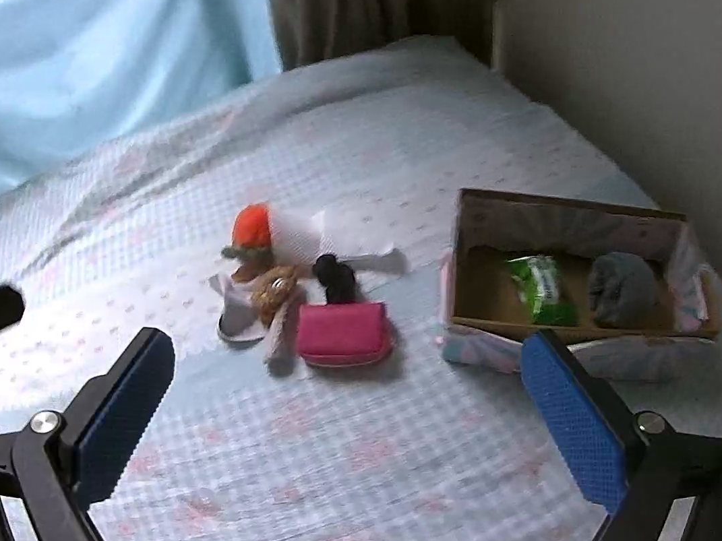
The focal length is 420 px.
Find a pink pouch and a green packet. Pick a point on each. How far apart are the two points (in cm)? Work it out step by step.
Pink pouch: pixel (344, 334), depth ≈ 42.3 cm
Green packet: pixel (536, 273), depth ≈ 41.6 cm
Difference across the image ≈ 21.8 cm
Depth difference = 42.3 - 41.6 = 0.7 cm
Distance = √(difference across the image² + depth difference²) = √(21.8² + 0.7²) = 21.8 cm
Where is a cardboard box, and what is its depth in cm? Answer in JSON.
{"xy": [671, 243], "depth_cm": 40.4}
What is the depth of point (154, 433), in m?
0.390
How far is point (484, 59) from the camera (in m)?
0.966
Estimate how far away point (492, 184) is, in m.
0.578
